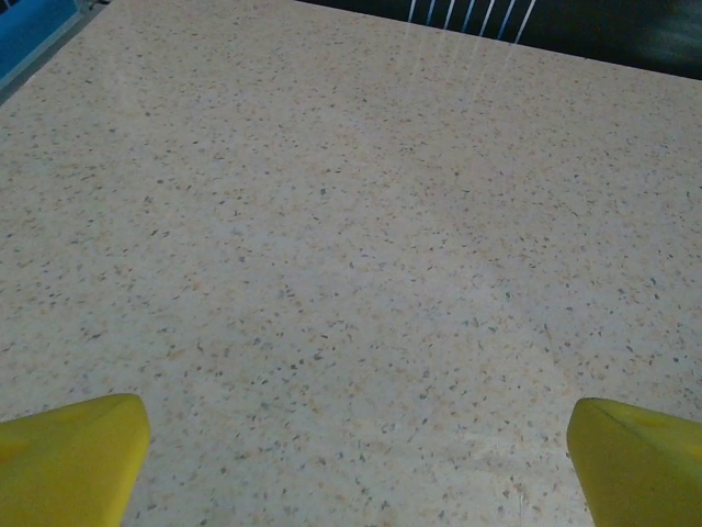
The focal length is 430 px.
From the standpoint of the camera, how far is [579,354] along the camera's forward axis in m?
0.225

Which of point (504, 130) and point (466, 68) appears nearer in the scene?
point (504, 130)

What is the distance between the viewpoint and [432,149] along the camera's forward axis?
30.8cm

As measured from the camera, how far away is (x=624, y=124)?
0.358m

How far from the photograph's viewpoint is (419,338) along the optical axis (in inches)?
8.65

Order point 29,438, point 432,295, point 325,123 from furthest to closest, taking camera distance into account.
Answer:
point 325,123 > point 432,295 > point 29,438

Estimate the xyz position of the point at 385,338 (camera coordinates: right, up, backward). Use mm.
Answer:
(18, -38, -217)

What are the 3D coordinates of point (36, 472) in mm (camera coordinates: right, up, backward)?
(-47, -31, -63)

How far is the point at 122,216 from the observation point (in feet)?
0.793

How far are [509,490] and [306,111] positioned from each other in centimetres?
26.9

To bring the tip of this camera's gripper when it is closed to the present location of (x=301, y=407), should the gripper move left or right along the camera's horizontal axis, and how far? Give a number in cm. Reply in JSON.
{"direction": "left", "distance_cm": 2.4}

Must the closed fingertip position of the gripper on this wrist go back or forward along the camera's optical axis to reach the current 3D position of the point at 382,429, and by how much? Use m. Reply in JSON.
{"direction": "forward", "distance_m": 0.098}

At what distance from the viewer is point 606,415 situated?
81mm

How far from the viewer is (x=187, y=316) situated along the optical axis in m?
0.211

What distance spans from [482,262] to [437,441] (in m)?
0.109

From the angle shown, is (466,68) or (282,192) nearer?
(282,192)

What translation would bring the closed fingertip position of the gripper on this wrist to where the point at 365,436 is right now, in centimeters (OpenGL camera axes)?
(0.5, -4.3, -9.6)

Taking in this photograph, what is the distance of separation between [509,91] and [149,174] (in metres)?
0.296

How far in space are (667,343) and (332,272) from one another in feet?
0.627

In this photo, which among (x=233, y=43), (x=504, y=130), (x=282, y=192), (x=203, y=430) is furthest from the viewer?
(x=233, y=43)

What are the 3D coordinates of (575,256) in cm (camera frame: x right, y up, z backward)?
(14.0, 0.4, -26.5)

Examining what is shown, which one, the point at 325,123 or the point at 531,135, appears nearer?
the point at 325,123

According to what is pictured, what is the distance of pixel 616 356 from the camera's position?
22.7cm

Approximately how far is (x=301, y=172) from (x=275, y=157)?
2.2 cm

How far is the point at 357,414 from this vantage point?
19.4 cm

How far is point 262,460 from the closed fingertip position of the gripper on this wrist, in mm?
106

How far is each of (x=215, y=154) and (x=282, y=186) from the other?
0.052 meters
